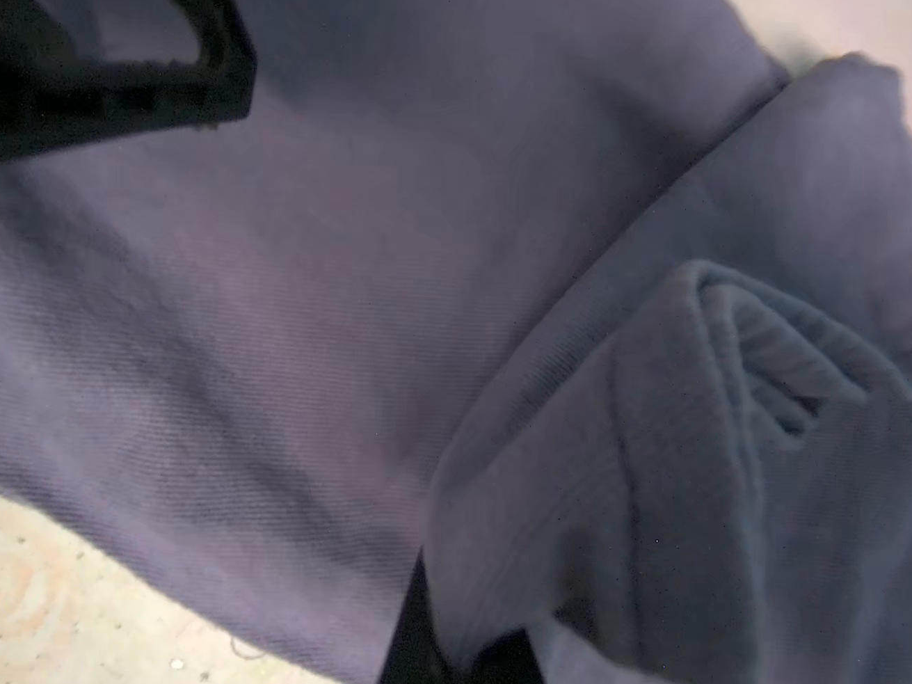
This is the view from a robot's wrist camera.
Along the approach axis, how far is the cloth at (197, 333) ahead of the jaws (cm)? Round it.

Roughly 4 cm.

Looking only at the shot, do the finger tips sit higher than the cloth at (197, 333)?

No.

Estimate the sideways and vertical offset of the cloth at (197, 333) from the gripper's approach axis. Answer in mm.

You'd move 64 mm to the left and 22 mm up.

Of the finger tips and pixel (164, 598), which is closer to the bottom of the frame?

Pixel (164, 598) is nearer the bottom of the frame than the finger tips.

